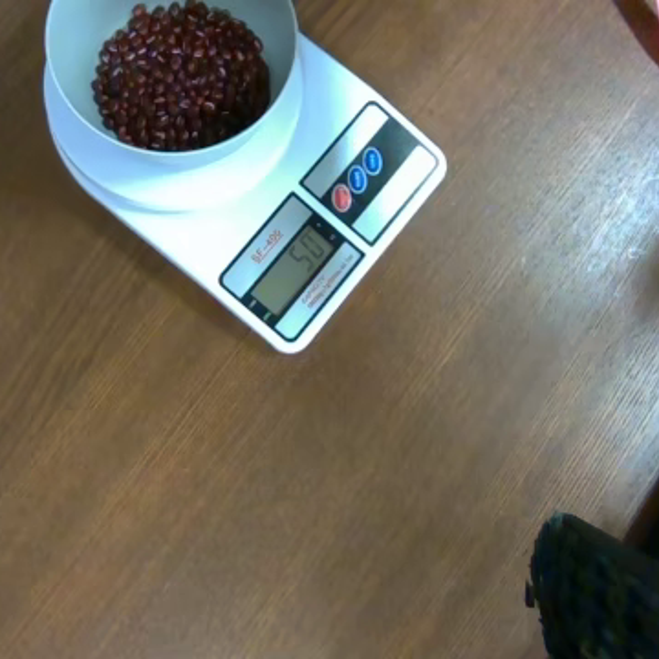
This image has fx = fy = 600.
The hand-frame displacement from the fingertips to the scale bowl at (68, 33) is 98 millimeters to the left, 75 millimeters up and 255 millimeters forward.
